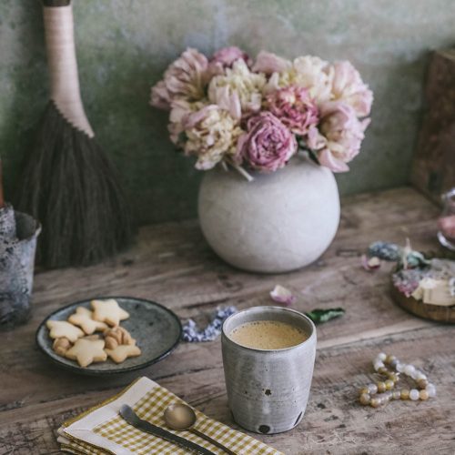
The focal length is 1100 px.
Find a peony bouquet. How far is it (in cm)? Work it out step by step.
Pixel: (264, 109)
Opposite edges: (151, 102), (368, 118)
Apparent size = √((368 − 151)² + (118 − 102)²) = 218 px
Actual size ≈ 25.2 cm
Distance from the camera = focal length × actual size ÷ apparent size = 1100 × 25.2 ÷ 218 = 127.2 cm
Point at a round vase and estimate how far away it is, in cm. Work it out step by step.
Pixel: (269, 216)
Opposite edges: (200, 221), (338, 210)
Apparent size = √((338 − 200)² + (221 − 210)²) = 138 px
Actual size ≈ 16.6 cm
Distance from the camera = focal length × actual size ÷ apparent size = 1100 × 16.6 ÷ 138 = 132.3 cm
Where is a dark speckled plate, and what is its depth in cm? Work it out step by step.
Pixel: (140, 328)
Opposite edges: (38, 344), (180, 328)
Apparent size = √((180 − 38)² + (344 − 328)²) = 143 px
Actual size ≈ 15.6 cm
Distance from the camera = focal length × actual size ÷ apparent size = 1100 × 15.6 ÷ 143 = 120.0 cm
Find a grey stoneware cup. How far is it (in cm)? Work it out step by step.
Pixel: (268, 373)
Opposite edges: (267, 433), (270, 307)
Apparent size = √((270 − 267)² + (433 − 307)²) = 126 px
Actual size ≈ 11.9 cm
Distance from the camera = focal length × actual size ÷ apparent size = 1100 × 11.9 ÷ 126 = 103.9 cm
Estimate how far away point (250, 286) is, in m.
1.324
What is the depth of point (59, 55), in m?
1.314
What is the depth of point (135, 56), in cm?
140.1
